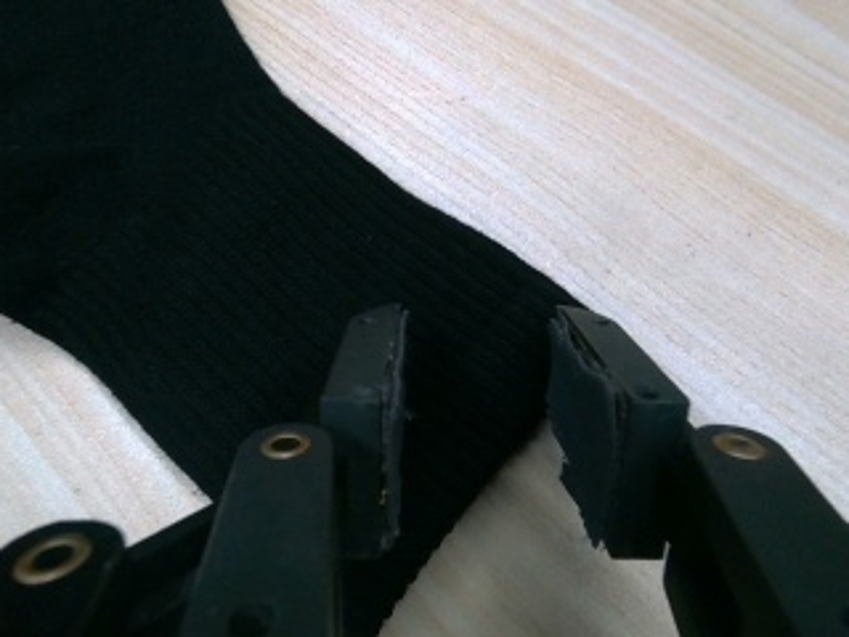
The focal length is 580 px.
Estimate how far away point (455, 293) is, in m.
0.10
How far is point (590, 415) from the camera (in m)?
0.08
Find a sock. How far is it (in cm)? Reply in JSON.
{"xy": [144, 208], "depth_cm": 12.1}
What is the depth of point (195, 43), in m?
0.14
